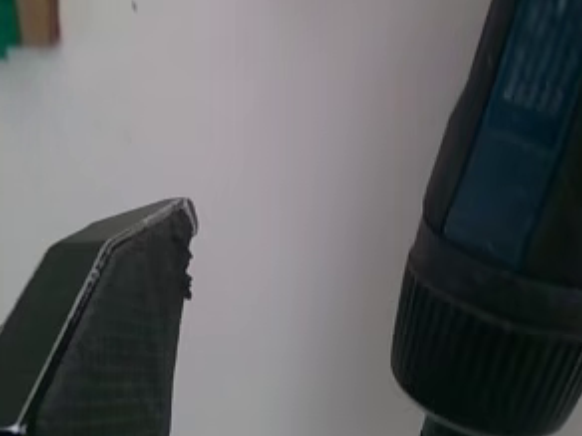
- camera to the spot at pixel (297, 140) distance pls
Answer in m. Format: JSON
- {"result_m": 0.168}
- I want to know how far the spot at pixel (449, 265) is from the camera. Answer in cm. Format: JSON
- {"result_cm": 12.4}
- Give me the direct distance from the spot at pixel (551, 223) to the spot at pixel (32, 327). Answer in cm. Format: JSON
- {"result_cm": 7.5}
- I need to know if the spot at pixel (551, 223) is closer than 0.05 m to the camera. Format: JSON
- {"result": false}
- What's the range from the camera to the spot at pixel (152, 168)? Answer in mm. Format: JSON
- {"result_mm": 185}
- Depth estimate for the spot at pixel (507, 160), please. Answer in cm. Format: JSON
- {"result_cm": 11.6}
